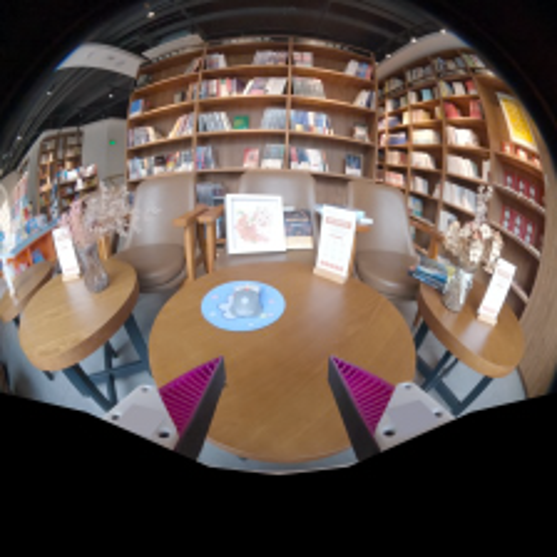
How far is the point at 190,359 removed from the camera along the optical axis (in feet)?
1.178

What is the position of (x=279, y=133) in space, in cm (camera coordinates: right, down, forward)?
(1.0, -132.9, 168.4)

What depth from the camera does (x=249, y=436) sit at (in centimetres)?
24.4

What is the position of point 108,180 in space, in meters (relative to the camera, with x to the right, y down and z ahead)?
(-4.283, -2.443, 3.707)

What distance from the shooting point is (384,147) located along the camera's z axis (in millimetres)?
3110

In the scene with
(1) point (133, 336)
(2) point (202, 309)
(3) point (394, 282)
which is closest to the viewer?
(2) point (202, 309)

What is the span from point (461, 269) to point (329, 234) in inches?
16.88

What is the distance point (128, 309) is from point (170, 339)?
213mm

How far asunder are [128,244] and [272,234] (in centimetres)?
91.9

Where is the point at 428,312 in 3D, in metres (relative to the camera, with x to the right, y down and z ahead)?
(0.453, 0.104, 0.535)

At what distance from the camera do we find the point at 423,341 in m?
1.106

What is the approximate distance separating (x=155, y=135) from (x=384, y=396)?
2.502 metres

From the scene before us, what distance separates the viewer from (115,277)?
22.87 inches

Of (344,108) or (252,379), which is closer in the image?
(252,379)

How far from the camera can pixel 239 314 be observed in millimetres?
470

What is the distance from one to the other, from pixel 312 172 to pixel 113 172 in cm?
531.9

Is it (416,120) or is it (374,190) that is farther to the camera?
(416,120)

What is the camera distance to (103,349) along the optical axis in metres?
0.888

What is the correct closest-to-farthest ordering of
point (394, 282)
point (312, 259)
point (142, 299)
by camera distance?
point (394, 282) < point (312, 259) < point (142, 299)

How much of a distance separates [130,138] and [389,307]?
103.18 inches

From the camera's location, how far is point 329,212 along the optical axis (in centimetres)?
59.0

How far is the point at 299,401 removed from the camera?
0.303m

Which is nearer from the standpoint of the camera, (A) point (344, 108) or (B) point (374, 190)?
(B) point (374, 190)
